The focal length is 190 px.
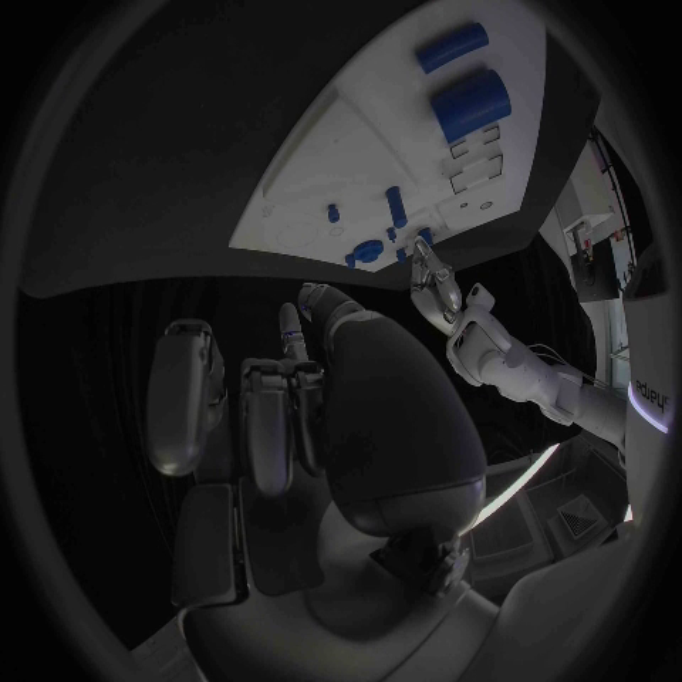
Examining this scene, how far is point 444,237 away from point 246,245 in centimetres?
39.8

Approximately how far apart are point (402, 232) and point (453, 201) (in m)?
0.108

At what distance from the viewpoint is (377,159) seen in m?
0.151

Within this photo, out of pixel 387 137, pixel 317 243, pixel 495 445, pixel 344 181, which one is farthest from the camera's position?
pixel 495 445

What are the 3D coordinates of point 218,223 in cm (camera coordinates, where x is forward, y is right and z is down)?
(19.8, -14.9, -11.8)

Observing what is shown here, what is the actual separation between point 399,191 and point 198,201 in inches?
9.14

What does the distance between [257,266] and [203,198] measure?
0.589 ft

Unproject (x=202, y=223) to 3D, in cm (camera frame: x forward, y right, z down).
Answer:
(18.6, -16.5, -11.6)

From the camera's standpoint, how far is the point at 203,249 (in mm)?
230

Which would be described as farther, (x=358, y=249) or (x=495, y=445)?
(x=495, y=445)

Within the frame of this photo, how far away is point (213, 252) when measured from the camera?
0.245m

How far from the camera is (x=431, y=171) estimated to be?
0.179m

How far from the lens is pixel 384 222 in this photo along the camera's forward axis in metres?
0.283

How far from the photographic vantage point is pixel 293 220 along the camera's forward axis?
23.5cm

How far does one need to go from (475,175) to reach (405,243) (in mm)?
212

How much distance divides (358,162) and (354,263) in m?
0.241

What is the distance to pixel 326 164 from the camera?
145 millimetres

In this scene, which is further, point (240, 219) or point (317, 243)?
point (317, 243)

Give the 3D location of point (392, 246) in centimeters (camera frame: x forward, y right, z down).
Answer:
(38.3, 12.3, -16.2)

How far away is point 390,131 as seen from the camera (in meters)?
0.128

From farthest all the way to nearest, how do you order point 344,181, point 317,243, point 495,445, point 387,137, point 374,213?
point 495,445 → point 317,243 → point 374,213 → point 344,181 → point 387,137

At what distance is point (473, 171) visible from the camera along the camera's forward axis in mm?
159

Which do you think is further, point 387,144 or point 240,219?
point 240,219
